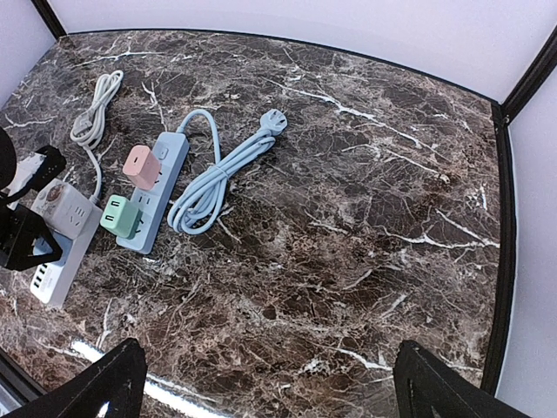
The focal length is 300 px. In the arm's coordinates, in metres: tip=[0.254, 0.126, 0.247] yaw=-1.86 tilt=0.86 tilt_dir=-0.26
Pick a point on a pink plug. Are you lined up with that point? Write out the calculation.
Pink plug: at (142, 167)
Going straight down, the gripper lands at: (280, 341)
Error right in the image: about -0.162 m
Error up in the image: about 0.189 m
Image right, in the arm's axes = (cos(yaw), sin(yaw)) = (cos(-1.86), sin(-1.86)) = (-0.285, -0.958)
Image up, in the arm's axes = (-sin(yaw), cos(yaw)) = (0.958, -0.285)
Move = error right * image right + error up * image up = -0.162 * (-0.285, -0.958) + 0.189 * (0.958, -0.285) = (0.227, 0.101) m
New position = tip + move = (0.254, 0.126) + (0.227, 0.101) = (0.481, 0.227) m
Length of the move = sqrt(0.227^2 + 0.101^2) = 0.248 m
Lined up (within 0.02 m)? 0.248 >= 0.02, so no
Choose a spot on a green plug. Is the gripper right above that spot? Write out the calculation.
Green plug: at (120, 218)
Going straight down, the gripper lands at: (280, 341)
Error right in the image: about -0.178 m
Error up in the image: about 0.124 m
Image right, in the arm's axes = (cos(yaw), sin(yaw)) = (cos(-1.86), sin(-1.86)) = (-0.285, -0.958)
Image up, in the arm's axes = (-sin(yaw), cos(yaw)) = (0.958, -0.285)
Move = error right * image right + error up * image up = -0.178 * (-0.285, -0.958) + 0.124 * (0.958, -0.285) = (0.170, 0.135) m
New position = tip + move = (0.254, 0.126) + (0.170, 0.135) = (0.424, 0.261) m
Length of the move = sqrt(0.170^2 + 0.135^2) = 0.217 m
Lined up (within 0.02 m)? 0.217 >= 0.02, so no
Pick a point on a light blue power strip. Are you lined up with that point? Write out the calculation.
Light blue power strip: at (171, 148)
Going straight down, the gripper lands at: (280, 341)
Error right in the image: about -0.148 m
Error up in the image: about 0.244 m
Image right, in the arm's axes = (cos(yaw), sin(yaw)) = (cos(-1.86), sin(-1.86)) = (-0.285, -0.958)
Image up, in the arm's axes = (-sin(yaw), cos(yaw)) = (0.958, -0.285)
Move = error right * image right + error up * image up = -0.148 * (-0.285, -0.958) + 0.244 * (0.958, -0.285) = (0.276, 0.072) m
New position = tip + move = (0.254, 0.126) + (0.276, 0.072) = (0.530, 0.198) m
Length of the move = sqrt(0.276^2 + 0.072^2) = 0.285 m
Lined up (within 0.02 m)? 0.285 >= 0.02, so no
